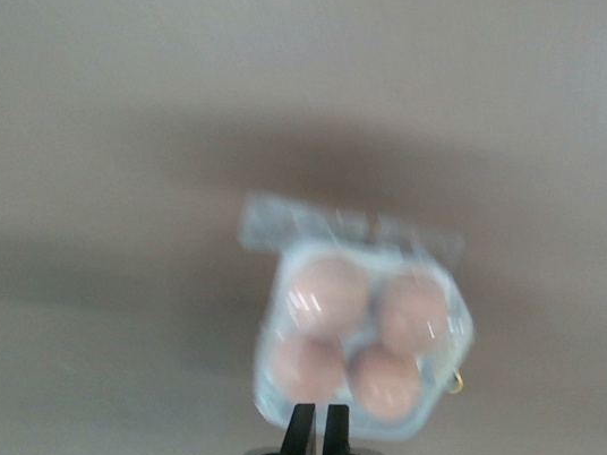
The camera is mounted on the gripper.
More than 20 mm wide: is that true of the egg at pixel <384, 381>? yes
